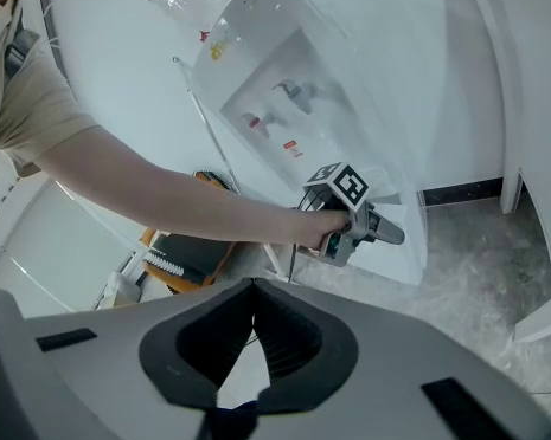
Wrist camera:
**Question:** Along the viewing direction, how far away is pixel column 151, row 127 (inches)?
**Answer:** I'd say 39.8 inches.

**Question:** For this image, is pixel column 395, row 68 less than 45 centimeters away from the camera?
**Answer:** yep

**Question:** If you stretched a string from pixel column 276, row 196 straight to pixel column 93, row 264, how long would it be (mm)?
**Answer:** About 3547 millimeters.

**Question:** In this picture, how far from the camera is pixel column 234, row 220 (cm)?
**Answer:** Estimated at 24.3 centimeters.

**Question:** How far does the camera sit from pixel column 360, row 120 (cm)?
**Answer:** It's roughly 25.7 centimeters from the lens.

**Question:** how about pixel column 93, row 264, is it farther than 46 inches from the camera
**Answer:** yep

